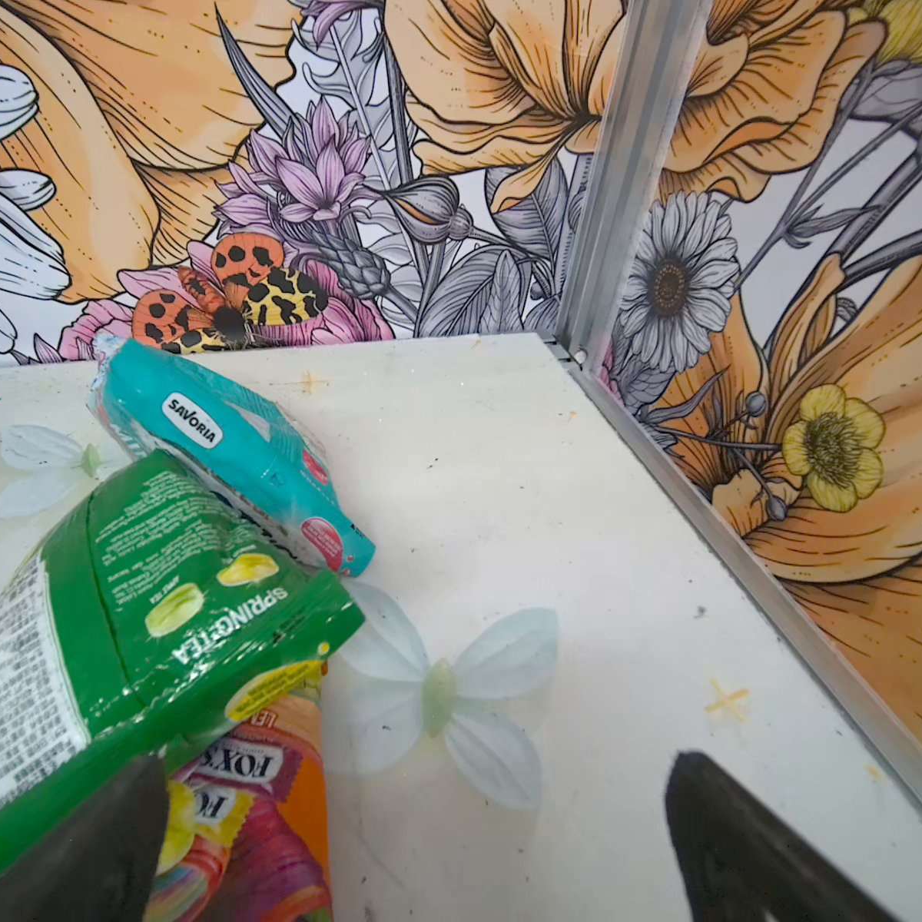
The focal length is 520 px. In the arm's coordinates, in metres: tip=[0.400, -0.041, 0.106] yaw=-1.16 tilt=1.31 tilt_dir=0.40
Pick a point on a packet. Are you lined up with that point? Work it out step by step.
Packet: at (164, 401)
Going straight down, the gripper lands at: (399, 919)
Offset right in the image: about -0.087 m
Offset up in the image: about 0.120 m
Image right, in the arm's axes = (cos(yaw), sin(yaw)) = (cos(-1.16), sin(-1.16)) = (0.399, -0.917)
Image up, in the arm's axes = (-sin(yaw), cos(yaw)) = (0.917, 0.399)
Move = offset right * image right + offset up * image up = -0.087 * (0.399, -0.917) + 0.120 * (0.917, 0.399) = (0.075, 0.128) m
Target = tip + move = (0.400, -0.041) + (0.075, 0.128) = (0.475, 0.087) m
Length of the move = sqrt(0.075^2 + 0.128^2) = 0.148 m
Lined up (within 0.02 m)? 0.148 >= 0.02, so no
